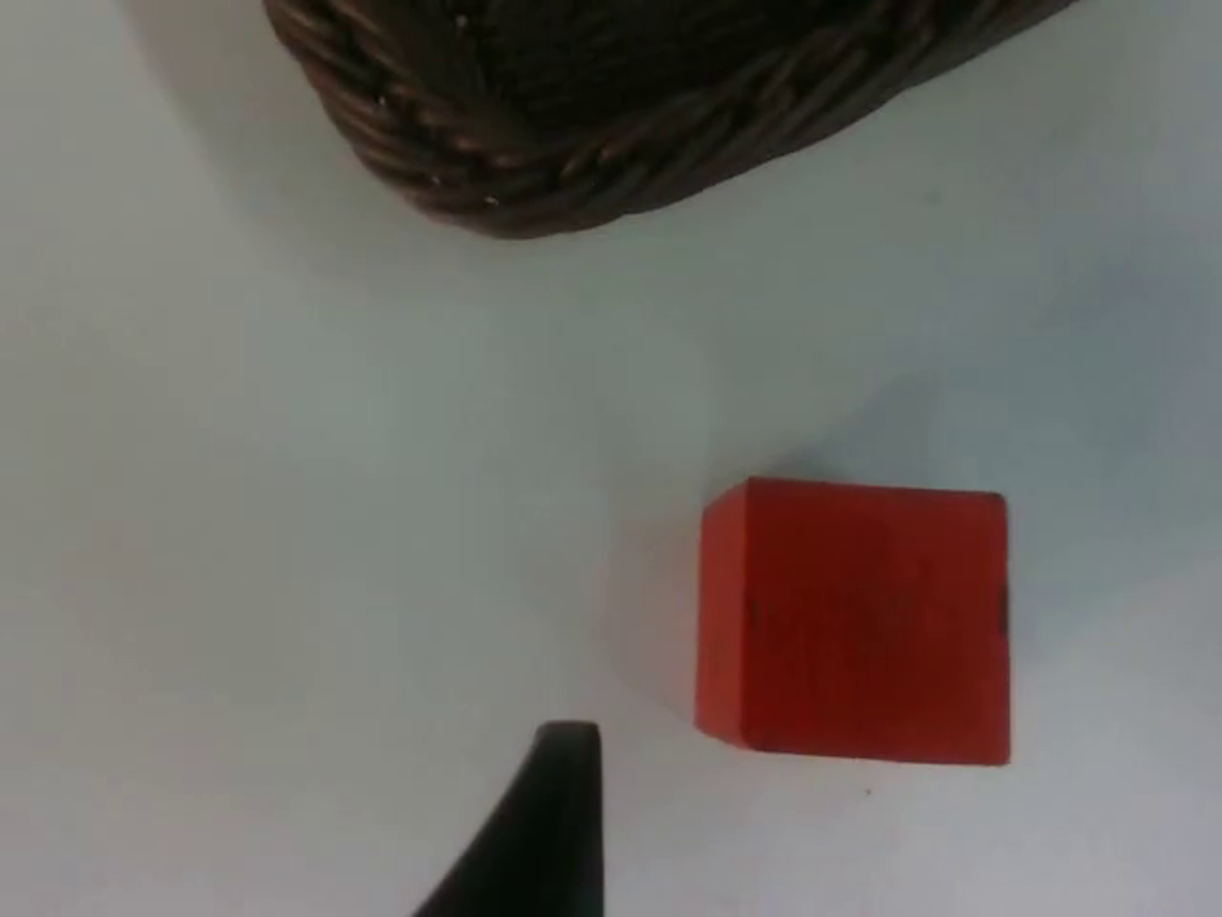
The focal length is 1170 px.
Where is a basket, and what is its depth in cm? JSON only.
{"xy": [575, 132], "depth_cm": 19.3}
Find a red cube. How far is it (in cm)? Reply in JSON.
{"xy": [854, 602], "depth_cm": 20.7}
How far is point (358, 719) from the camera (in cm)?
24.6
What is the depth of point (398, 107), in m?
0.189
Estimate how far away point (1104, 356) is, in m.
0.272
